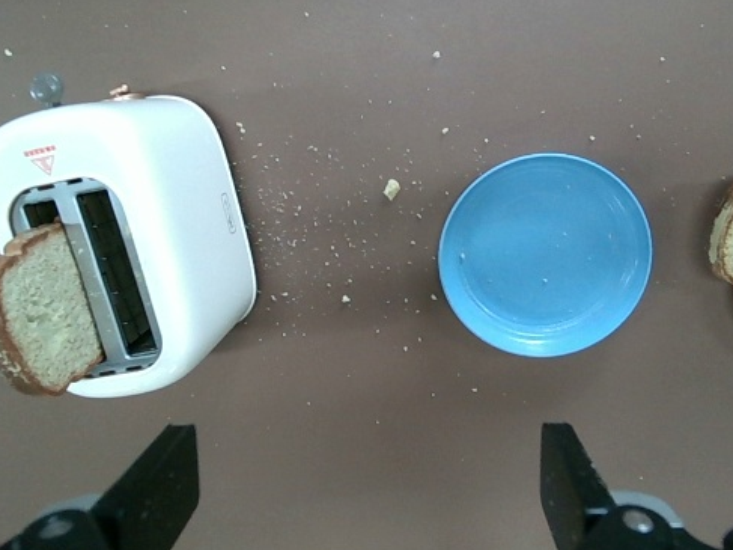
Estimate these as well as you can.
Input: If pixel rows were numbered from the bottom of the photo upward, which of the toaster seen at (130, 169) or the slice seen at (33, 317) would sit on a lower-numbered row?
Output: the slice
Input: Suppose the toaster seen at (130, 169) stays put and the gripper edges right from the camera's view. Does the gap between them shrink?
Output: no
